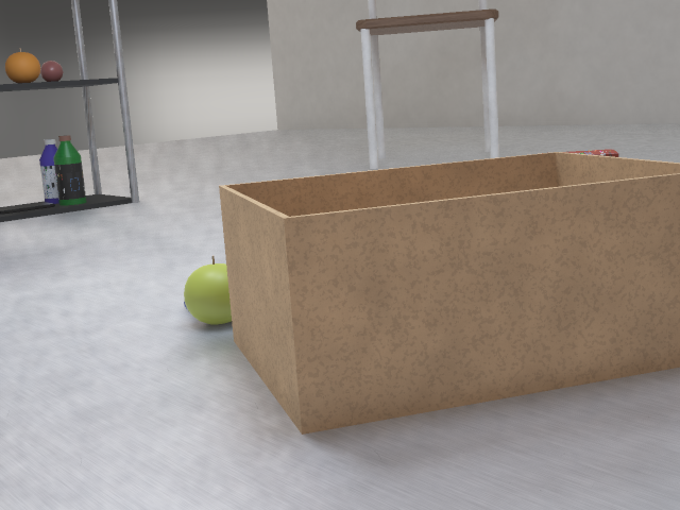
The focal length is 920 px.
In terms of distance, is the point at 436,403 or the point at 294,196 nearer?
the point at 436,403

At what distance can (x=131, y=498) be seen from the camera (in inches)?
24.46

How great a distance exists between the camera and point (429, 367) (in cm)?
73.7

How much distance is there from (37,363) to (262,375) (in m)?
0.27

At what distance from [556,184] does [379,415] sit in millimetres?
460

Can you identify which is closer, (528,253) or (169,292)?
(528,253)

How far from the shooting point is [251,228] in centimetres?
81.7

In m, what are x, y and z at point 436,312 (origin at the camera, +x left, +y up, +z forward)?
(-0.077, -0.046, 0.731)

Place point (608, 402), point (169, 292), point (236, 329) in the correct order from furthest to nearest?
point (169, 292)
point (236, 329)
point (608, 402)

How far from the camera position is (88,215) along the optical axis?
223.7 centimetres

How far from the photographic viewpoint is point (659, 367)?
80.1cm

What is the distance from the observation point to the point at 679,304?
0.80 metres

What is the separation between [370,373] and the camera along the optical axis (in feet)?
2.37

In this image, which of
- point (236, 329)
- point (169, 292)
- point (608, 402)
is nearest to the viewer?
point (608, 402)

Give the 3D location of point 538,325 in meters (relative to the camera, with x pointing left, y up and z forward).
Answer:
(-0.164, -0.058, 0.760)

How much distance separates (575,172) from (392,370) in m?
0.42

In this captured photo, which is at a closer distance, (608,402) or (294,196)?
(608,402)

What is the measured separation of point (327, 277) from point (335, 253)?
2.0 centimetres

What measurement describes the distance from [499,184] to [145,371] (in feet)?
1.47

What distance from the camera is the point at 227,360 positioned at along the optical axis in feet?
3.04

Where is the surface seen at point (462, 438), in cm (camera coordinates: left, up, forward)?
(-9.1, -13.6, 68.4)

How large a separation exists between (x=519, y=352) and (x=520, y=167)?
0.35 meters

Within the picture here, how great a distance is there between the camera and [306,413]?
0.71 metres
